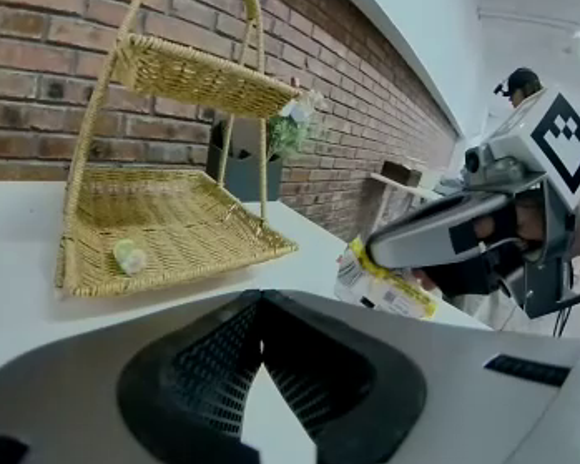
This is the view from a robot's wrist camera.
the two-tier wicker basket at 162,230 depth from viewpoint - 29.0 centimetres
camera-to-spot at pixel 205,155 distance - 63.5 centimetres
the spot at pixel 384,320 z distance from camera - 8.1 centimetres
distance camera to the spot at pixel 163,266 - 23.6 centimetres
range delta the spot at pixel 233,213 minus the spot at pixel 456,258 - 18.8 centimetres
